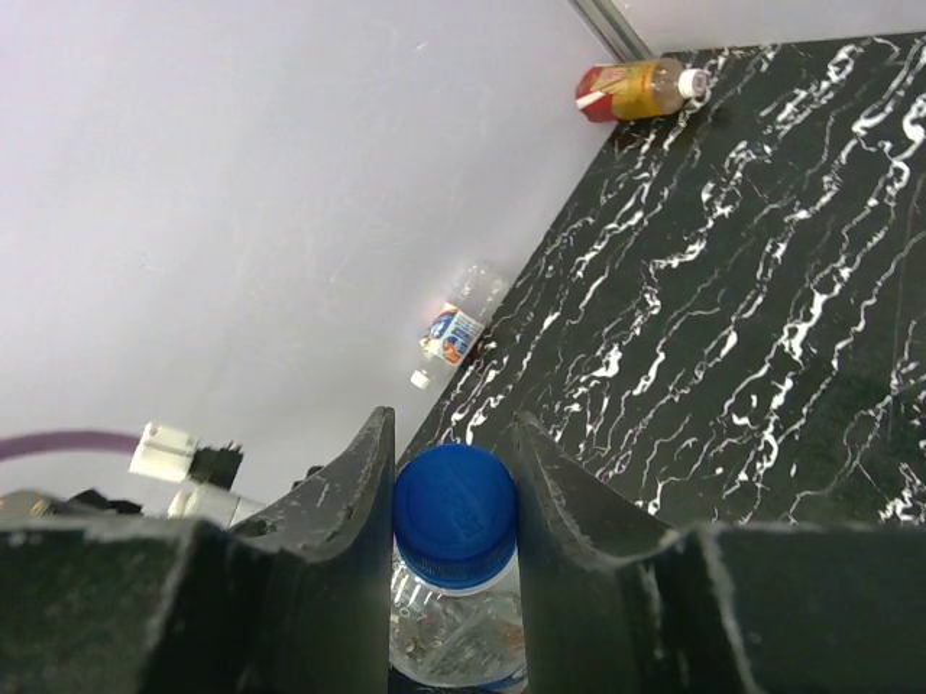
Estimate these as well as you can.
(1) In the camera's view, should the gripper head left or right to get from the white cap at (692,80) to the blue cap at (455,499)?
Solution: left
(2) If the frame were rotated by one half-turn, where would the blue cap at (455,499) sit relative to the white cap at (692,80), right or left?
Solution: right
